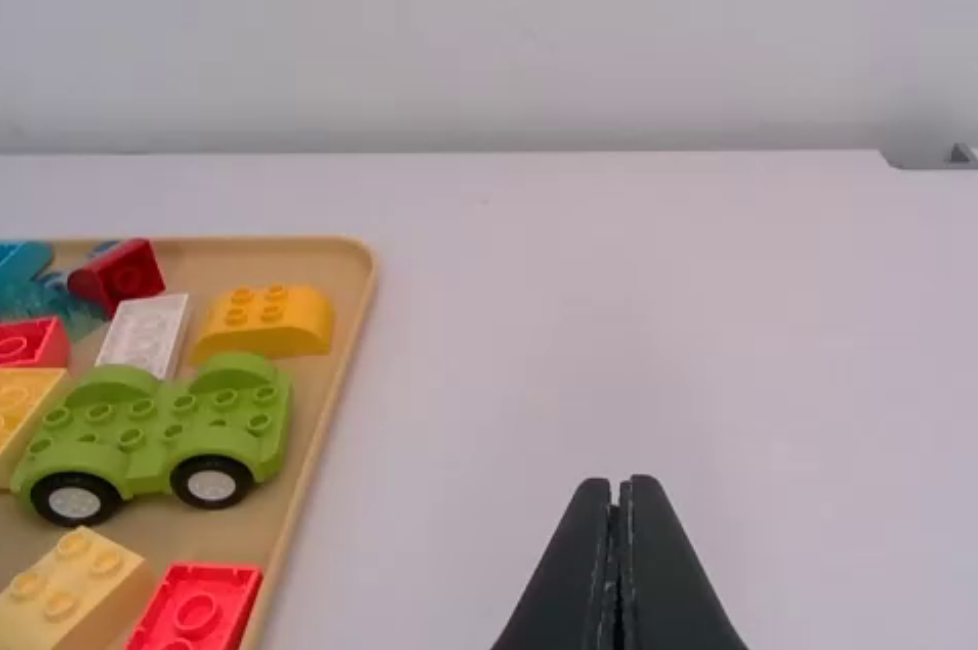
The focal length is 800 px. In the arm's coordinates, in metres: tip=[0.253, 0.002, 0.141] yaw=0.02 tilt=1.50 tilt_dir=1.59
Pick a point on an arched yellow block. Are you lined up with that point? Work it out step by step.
Arched yellow block: at (269, 323)
Going straight down, the gripper lands: below the image
Error right in the image: about -0.161 m
Error up in the image: about 0.237 m
Image right, in the arm's axes = (cos(yaw), sin(yaw)) = (cos(0.02), sin(0.02)) = (1.000, 0.020)
Image up, in the arm's axes = (-sin(yaw), cos(yaw)) = (-0.020, 1.000)
Move = error right * image right + error up * image up = -0.161 * (1.000, 0.020) + 0.237 * (-0.020, 1.000) = (-0.166, 0.234) m
New position = tip + move = (0.253, 0.002) + (-0.166, 0.234) = (0.087, 0.236) m
Length of the move = sqrt((-0.166)^2 + 0.234^2) = 0.287 m
Lined up (within 0.02 m)? 0.287 >= 0.02, so no
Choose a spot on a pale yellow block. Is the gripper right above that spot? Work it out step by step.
Pale yellow block: at (58, 624)
Going straight down, the gripper lands: below the image
Error right in the image: about -0.175 m
Error up in the image: about 0.089 m
Image right, in the arm's axes = (cos(yaw), sin(yaw)) = (cos(0.02), sin(0.02)) = (1.000, 0.020)
Image up, in the arm's axes = (-sin(yaw), cos(yaw)) = (-0.020, 1.000)
Move = error right * image right + error up * image up = -0.175 * (1.000, 0.020) + 0.089 * (-0.020, 1.000) = (-0.177, 0.085) m
New position = tip + move = (0.253, 0.002) + (-0.177, 0.085) = (0.076, 0.087) m
Length of the move = sqrt((-0.177)^2 + 0.085^2) = 0.196 m
Lined up (within 0.02 m)? 0.196 >= 0.02, so no
